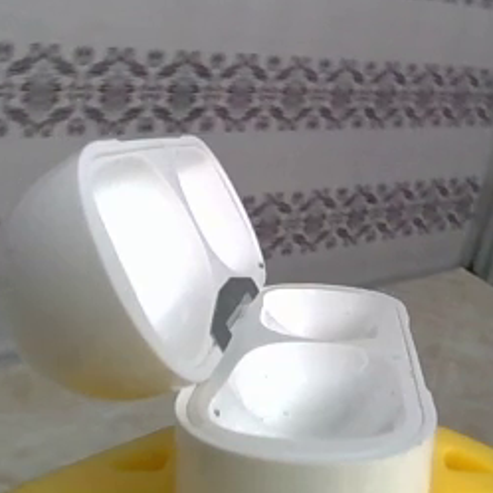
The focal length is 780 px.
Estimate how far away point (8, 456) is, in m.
0.50
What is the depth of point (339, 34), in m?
0.72
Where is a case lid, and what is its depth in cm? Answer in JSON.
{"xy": [98, 317], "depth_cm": 6.2}
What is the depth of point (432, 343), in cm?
74.7
